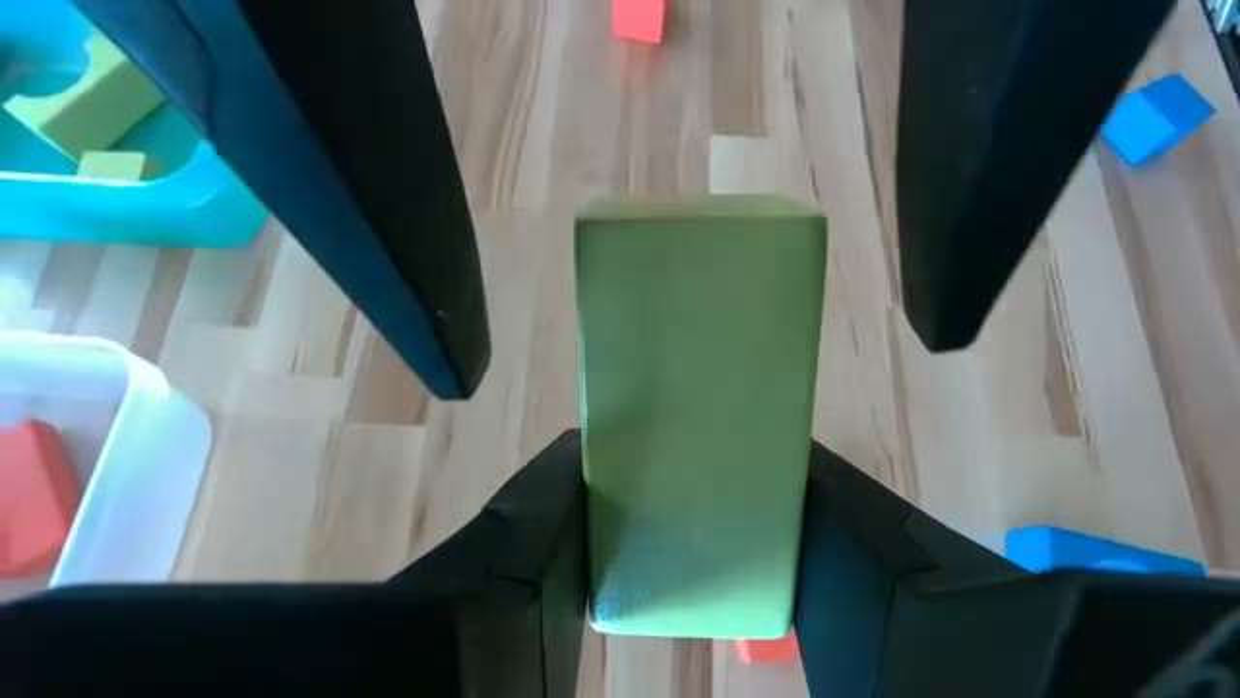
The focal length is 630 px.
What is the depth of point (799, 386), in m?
0.078
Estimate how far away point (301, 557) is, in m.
0.264
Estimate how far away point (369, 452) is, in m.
0.281
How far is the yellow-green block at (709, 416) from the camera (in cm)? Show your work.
Actual span ~ 2.9 cm
Opposite edges: (580, 416), (810, 416)
Span in the image = 810 - 580 = 230 px
Depth = focal length * actual span / span in the image = 630 * 2.9 / 230 = 7.9 cm
